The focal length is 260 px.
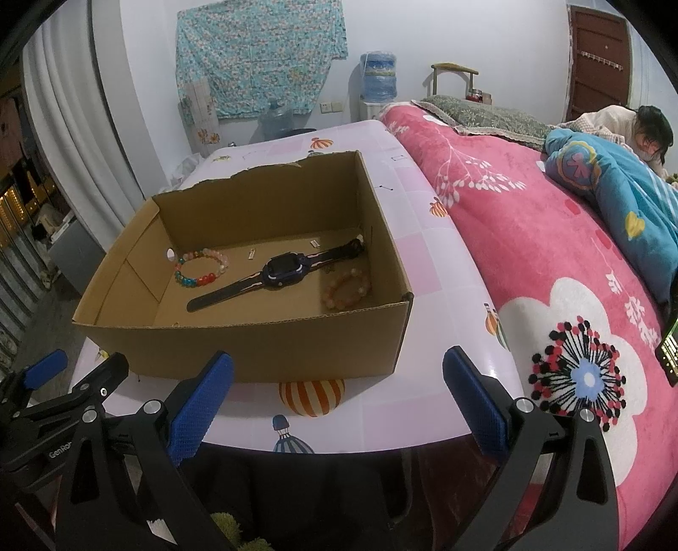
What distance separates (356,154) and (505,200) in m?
0.238

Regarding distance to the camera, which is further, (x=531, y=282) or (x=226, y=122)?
(x=226, y=122)

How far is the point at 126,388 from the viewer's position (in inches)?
8.62

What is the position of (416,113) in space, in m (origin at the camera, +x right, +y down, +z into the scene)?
(0.241, -0.495, 0.635)

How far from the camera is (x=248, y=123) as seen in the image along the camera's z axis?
1.741 metres

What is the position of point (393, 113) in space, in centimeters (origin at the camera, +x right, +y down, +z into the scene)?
(17.9, -51.6, 67.5)

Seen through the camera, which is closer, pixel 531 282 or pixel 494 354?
pixel 494 354

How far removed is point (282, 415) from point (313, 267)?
0.171 m

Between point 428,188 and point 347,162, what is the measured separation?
0.176 m

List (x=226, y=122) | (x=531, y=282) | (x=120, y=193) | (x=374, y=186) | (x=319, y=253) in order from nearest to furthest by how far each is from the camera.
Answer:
(x=531, y=282) → (x=319, y=253) → (x=374, y=186) → (x=120, y=193) → (x=226, y=122)

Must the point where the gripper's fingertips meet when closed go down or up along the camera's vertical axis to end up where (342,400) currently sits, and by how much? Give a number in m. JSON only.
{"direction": "down", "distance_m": 0.068}

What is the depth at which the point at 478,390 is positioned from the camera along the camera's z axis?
0.245 feet

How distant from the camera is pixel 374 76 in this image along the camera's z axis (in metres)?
1.388

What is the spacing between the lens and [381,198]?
0.392 m

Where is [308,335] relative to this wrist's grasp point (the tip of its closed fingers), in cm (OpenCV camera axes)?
(-1.7, -0.4, 2.3)

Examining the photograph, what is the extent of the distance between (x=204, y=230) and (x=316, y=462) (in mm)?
326

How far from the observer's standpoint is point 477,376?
0.265ft

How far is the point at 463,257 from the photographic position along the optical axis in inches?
11.08

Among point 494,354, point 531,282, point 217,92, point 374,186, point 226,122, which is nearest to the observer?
point 494,354

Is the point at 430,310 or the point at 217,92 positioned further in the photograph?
the point at 217,92

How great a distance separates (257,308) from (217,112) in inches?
82.93

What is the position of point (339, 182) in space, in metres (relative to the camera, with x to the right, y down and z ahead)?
(0.004, -0.120, 0.305)

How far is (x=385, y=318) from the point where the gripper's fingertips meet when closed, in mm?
34

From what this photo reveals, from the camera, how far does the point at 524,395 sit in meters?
0.181

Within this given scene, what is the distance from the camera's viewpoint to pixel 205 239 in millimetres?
350

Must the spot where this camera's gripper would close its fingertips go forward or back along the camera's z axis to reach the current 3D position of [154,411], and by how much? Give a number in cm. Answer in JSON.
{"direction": "back", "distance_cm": 7.1}

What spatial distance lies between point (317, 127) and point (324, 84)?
375 millimetres
